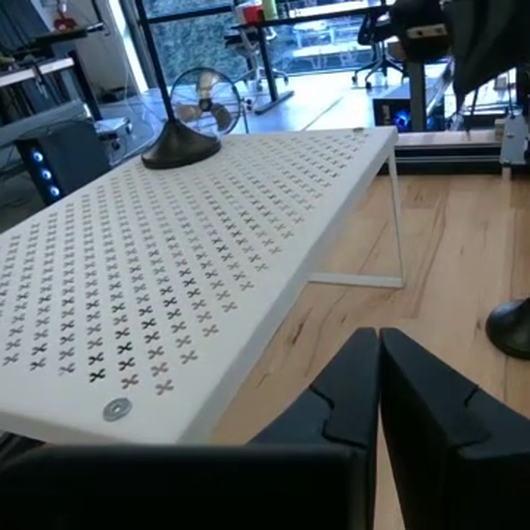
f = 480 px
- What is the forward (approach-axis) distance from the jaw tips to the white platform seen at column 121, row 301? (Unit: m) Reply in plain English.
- Looking down the gripper's axis, the fingertips are behind the white platform seen at column 121, row 301 by 0.115 m.
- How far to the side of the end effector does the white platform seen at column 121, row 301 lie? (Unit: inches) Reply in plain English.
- The left-right offset of the white platform seen at column 121, row 301 with respect to the end effector is 4.5 in left.
